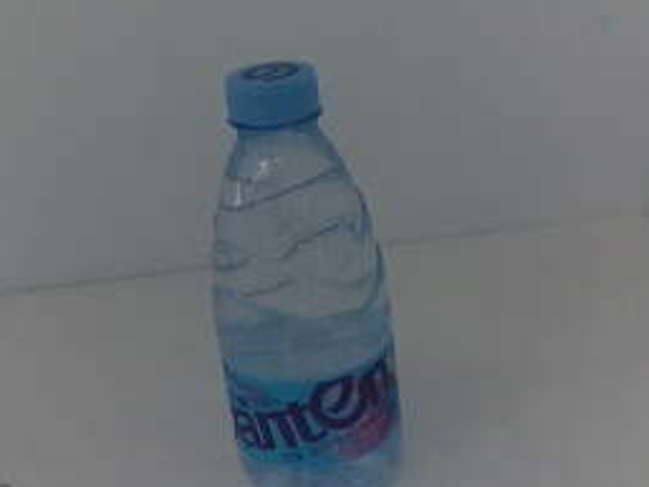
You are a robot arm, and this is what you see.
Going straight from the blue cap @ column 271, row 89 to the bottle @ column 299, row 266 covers 6 centimeters.
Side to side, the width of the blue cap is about 3 centimeters.
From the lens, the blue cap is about 37 centimeters away.
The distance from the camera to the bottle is 39 centimeters.
